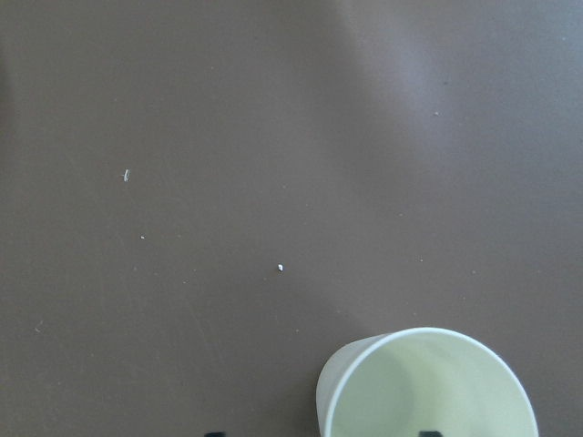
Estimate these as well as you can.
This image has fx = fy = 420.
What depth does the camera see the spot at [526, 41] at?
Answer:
28.7 cm
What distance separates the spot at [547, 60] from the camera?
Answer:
28.5 cm
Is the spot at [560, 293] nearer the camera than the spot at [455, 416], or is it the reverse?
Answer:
the spot at [455, 416]
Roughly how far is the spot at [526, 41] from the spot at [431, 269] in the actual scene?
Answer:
17.4 cm
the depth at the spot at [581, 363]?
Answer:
24.3 cm
